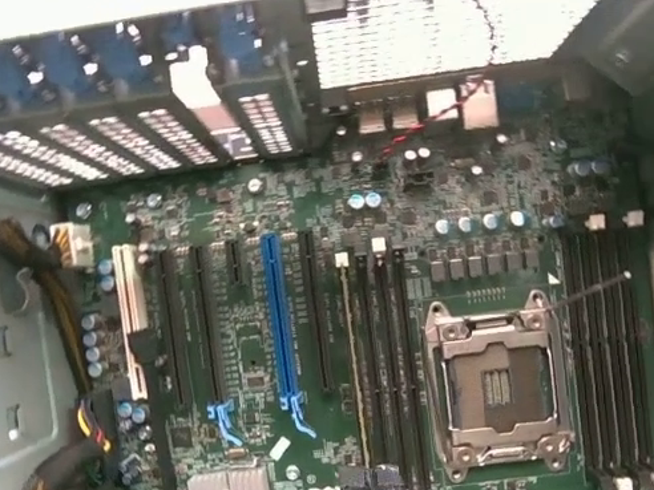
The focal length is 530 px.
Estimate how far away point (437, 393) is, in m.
0.295
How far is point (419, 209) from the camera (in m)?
0.294
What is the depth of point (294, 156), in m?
0.294
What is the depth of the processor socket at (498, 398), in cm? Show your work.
Real size ≈ 8.3 cm
Opposite edges: (489, 314), (505, 462)
Apparent size = √((505 − 489)² + (462 − 314)²) = 149 px
Distance from the camera = focal length × real size / apparent size = 530 × 8.3 / 149 = 29.5 cm
